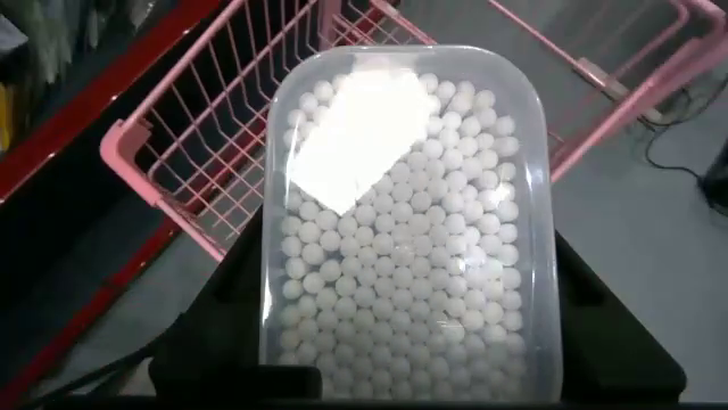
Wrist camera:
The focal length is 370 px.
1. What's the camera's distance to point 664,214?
104.7 cm.
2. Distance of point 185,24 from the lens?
62.8 cm.
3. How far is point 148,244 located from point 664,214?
141.6 cm.
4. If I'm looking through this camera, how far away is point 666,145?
108.8 cm.
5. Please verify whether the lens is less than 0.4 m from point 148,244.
No.
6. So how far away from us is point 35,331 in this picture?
89.0 cm.
